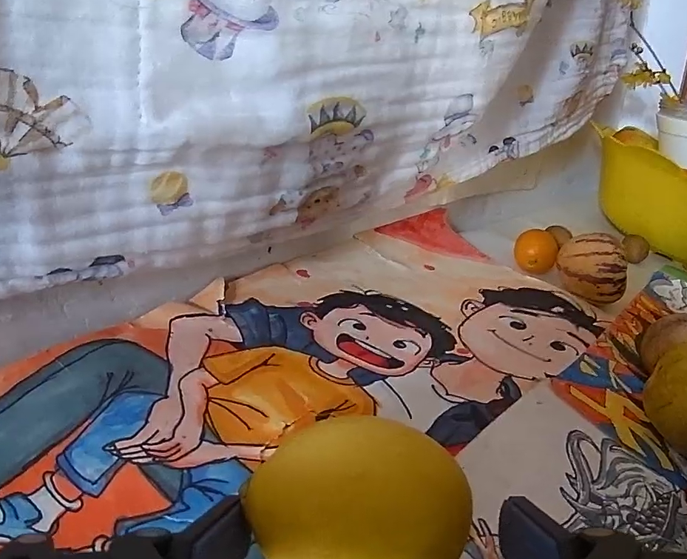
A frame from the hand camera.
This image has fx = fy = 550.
For this image, is the round yellow fruit at (356,511) less than 63 millimeters away from the camera? (Y/N)

N

Could you check if the surface at (272,139) is closer to the camera than 100 millimeters? (Y/N)

N

Please tell me whether the surface at (78,243) or the surface at (514,60) is farther from the camera.

The surface at (514,60)

Which is the more distant of the surface at (123,32) and the surface at (661,302)?

The surface at (661,302)

